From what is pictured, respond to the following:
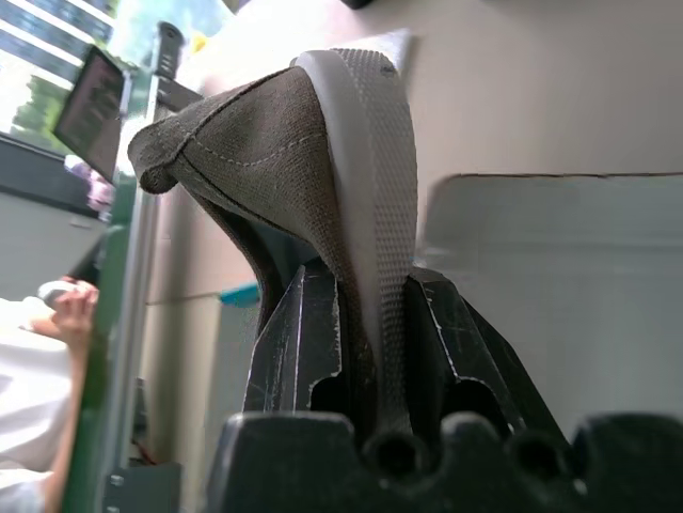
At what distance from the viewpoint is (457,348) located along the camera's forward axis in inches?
2.50

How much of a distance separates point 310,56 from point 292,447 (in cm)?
7.3

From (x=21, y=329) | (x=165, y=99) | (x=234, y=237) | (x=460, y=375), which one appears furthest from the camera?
(x=21, y=329)

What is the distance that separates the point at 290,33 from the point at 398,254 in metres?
0.460

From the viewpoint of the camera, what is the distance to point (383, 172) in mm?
79

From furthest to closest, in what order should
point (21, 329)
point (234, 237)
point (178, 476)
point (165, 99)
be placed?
point (21, 329), point (165, 99), point (178, 476), point (234, 237)

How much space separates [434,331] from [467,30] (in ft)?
0.884

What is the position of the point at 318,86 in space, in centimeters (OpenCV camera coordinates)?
(-0.4, -3.4, 8.3)

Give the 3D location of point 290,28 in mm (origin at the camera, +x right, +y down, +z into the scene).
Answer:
(-52, -256, 465)

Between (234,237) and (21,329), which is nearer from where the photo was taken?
(234,237)

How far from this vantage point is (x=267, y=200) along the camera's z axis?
0.087 m

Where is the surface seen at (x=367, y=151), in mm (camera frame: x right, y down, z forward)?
(6, -20, 79)

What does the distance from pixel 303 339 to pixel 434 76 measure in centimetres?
27.0

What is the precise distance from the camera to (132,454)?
372 millimetres

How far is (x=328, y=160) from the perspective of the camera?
0.081 metres

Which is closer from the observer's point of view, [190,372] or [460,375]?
[460,375]

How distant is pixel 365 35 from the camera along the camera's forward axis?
13.91 inches

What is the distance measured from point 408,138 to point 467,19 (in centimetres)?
24.3

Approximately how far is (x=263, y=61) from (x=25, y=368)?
758 millimetres

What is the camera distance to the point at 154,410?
454 mm

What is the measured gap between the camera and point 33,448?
0.749 m

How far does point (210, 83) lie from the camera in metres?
0.609

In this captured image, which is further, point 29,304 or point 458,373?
point 29,304
